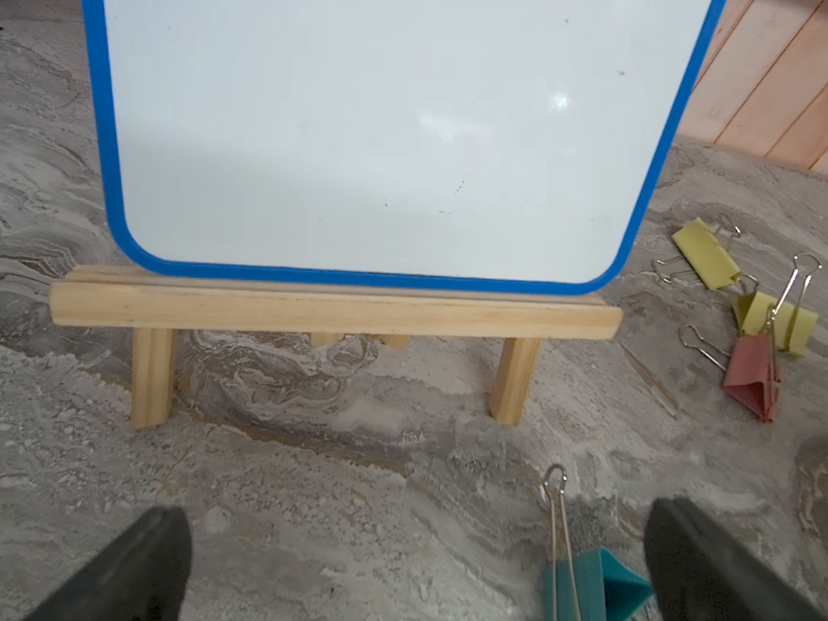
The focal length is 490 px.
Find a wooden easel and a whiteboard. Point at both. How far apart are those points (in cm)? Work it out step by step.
Wooden easel: pixel (100, 295), depth ≈ 16.5 cm
Whiteboard: pixel (403, 0), depth ≈ 15.3 cm
Difference across the image ≈ 13.6 cm
Depth difference = 16.5 − 15.3 = 1.2 cm
Distance = √(difference across the image² + depth difference²) = √(13.6² + 1.2²) = 13.7 cm
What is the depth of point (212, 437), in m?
0.224
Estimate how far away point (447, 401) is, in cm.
26.4
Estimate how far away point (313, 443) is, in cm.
23.4
